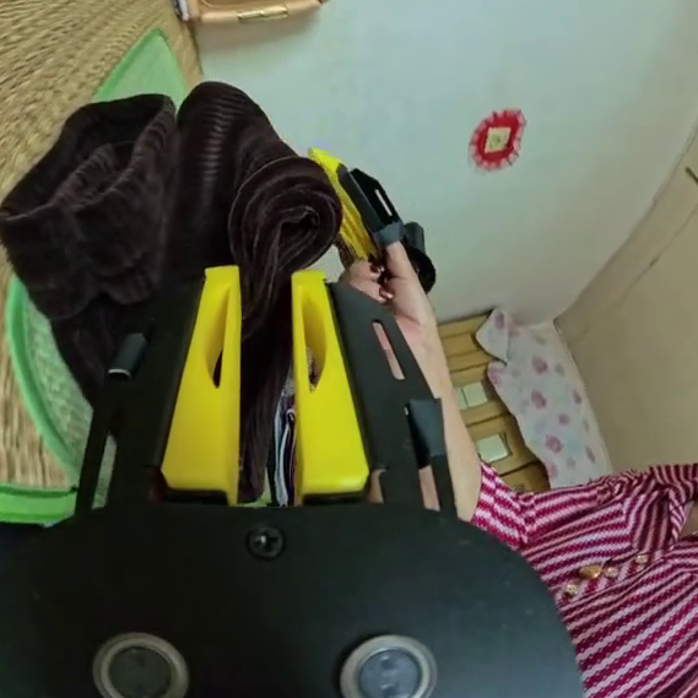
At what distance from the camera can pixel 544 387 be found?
217.2 cm

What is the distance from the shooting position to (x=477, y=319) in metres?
2.380

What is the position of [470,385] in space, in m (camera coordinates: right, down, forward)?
(0.786, 0.251, 2.224)

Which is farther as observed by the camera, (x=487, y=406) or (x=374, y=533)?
(x=487, y=406)

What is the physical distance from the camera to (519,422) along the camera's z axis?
2.040m

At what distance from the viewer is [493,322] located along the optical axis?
2357 mm

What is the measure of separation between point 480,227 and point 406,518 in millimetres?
1782

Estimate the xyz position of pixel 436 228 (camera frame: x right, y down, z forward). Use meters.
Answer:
(0.424, -0.538, 1.546)

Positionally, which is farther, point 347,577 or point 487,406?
point 487,406

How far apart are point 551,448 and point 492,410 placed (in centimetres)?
44.6

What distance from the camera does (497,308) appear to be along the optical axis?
7.747 feet

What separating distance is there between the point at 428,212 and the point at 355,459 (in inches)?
60.63

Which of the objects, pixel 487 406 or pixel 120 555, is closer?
pixel 120 555

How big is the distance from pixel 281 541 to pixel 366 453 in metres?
0.027

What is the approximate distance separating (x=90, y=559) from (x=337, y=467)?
0.050 metres

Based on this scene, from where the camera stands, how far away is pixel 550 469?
184.7 cm

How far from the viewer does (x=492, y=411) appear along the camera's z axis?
215.2cm

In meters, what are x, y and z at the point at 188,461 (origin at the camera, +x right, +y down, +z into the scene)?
(-0.032, 0.025, 0.065)

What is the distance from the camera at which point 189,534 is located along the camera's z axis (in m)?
0.050

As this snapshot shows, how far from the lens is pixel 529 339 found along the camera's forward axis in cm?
234.9
